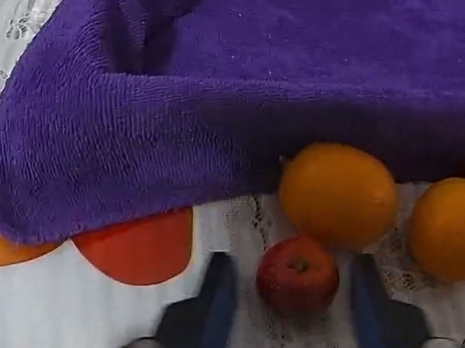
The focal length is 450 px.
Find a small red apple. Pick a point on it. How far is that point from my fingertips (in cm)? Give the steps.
Where the fingertips would meet: pixel (289, 268), depth ~ 13.1 cm
Small red apple: pixel (297, 275), depth ~ 11.5 cm
Forward = object depth - fingertip depth = 11.5 - 13.1 = -1.6 cm
Right of the fingertips ~ 0.2 cm
Down from the fingertips ~ -0.2 cm
Total distance = sqrt(forward**2 + right**2 + down**2) = sqrt((-1.6)**2 + 0.2**2 + (-0.2)**2) = 1.6 cm
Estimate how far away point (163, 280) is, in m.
0.12
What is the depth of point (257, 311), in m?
0.12
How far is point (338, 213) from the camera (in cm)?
12.4
